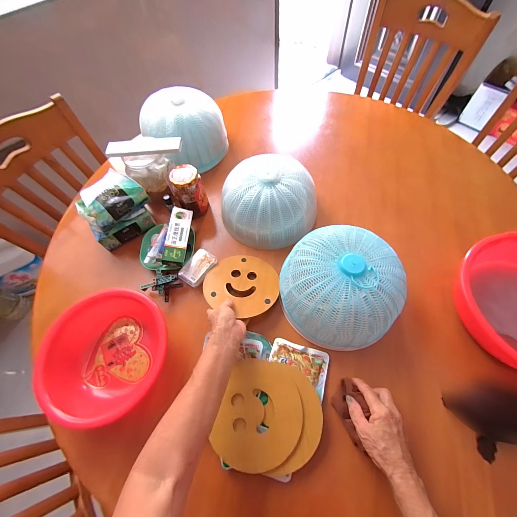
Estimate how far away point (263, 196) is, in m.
0.55
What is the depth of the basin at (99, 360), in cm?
47.7
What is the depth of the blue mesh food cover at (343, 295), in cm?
48.5
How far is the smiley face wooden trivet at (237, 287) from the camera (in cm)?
54.9
